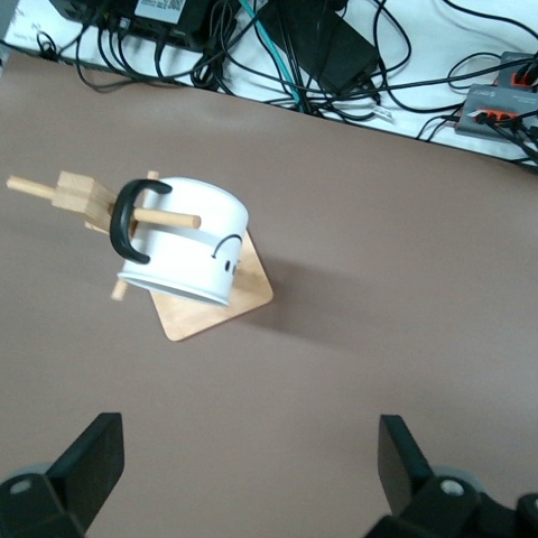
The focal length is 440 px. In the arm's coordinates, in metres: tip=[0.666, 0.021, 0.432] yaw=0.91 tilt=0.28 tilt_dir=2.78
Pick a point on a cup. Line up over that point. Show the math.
Cup: pixel (174, 260)
Spot straight below the gripper: (300, 375)
Offset right in the image ≈ -0.079 m
Offset up in the image ≈ 0.101 m
Image right, in the arm's axes = (cos(yaw), sin(yaw)) = (cos(0.91), sin(0.91)) = (0.614, 0.790)
Image up, in the arm's axes = (-sin(yaw), cos(yaw)) = (-0.790, 0.614)
Move = offset right × image right + offset up × image up = -0.079 × (0.614, 0.790) + 0.101 × (-0.790, 0.614) = (-0.128, 0.000) m
Target = tip + move = (0.666, 0.021) + (-0.128, 0.000) = (0.538, 0.021) m
Length of the move = √((-0.128)² + 0.000²) = 0.128 m
Lined up already (within 0.02 m)? 0.128 ≥ 0.02, so no
